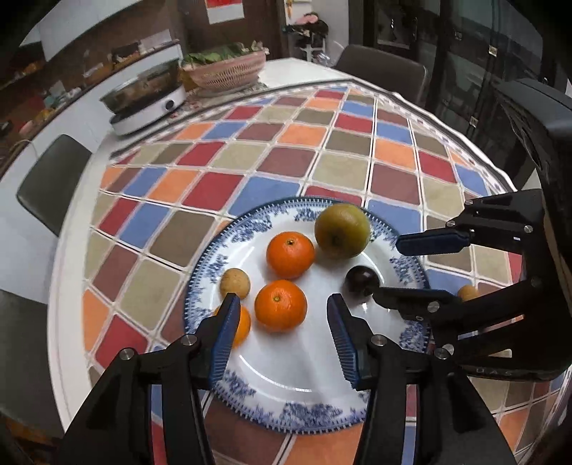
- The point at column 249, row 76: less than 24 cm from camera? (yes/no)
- no
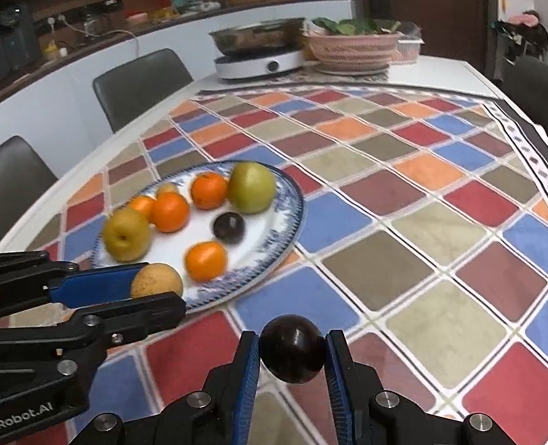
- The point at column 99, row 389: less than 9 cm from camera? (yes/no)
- no
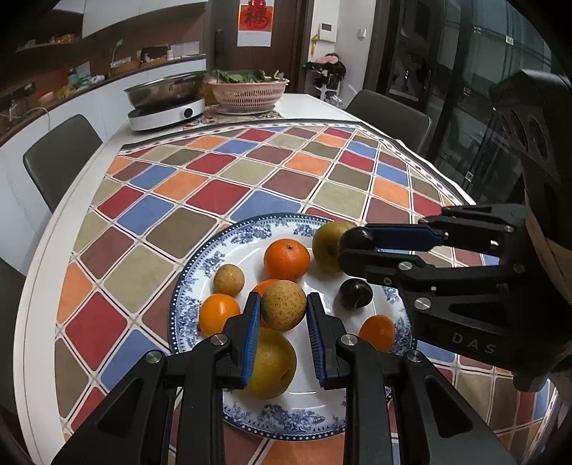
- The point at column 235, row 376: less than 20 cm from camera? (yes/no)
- yes
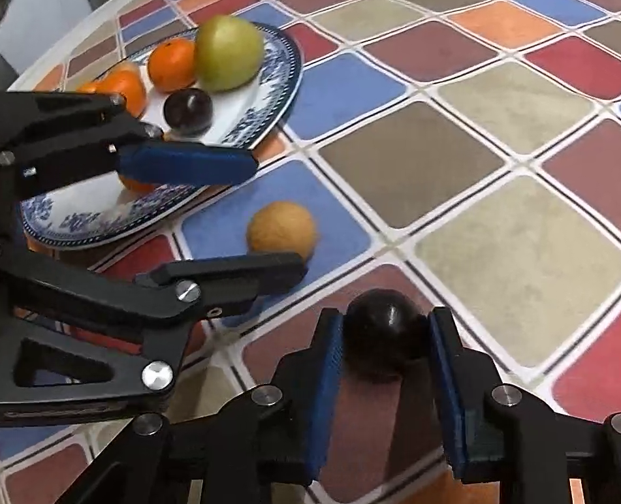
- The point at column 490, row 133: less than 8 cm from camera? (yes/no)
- no
